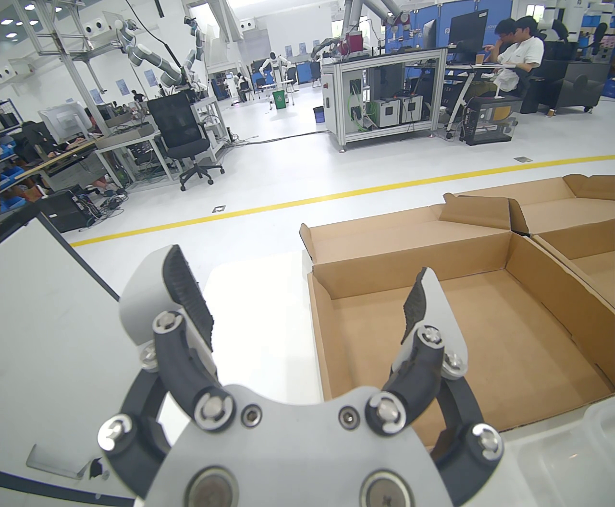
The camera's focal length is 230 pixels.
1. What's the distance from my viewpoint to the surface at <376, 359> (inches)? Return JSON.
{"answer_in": 11.3}
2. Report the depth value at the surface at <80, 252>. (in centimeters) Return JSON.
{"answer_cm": 222.4}
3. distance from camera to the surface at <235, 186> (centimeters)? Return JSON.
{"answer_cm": 271.7}
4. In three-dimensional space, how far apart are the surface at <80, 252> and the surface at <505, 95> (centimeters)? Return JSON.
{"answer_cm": 512.4}
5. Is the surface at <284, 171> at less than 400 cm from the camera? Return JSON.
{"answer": true}
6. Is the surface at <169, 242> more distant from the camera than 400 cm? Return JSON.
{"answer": false}
